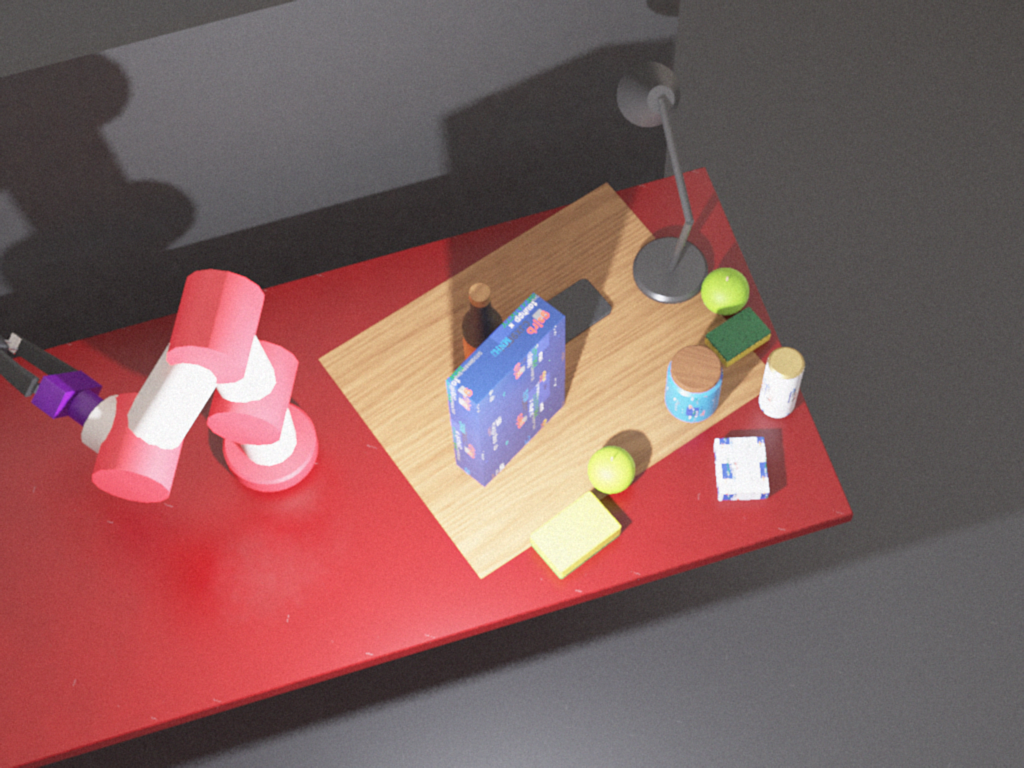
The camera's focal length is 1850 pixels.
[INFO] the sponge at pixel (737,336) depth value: 2.81 metres
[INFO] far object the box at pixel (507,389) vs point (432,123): point (432,123)
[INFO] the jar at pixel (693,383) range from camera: 2.68 metres
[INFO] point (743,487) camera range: 2.69 metres
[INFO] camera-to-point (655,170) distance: 3.30 metres
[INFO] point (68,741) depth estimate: 2.57 metres
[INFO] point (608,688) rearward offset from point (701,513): 0.52 metres
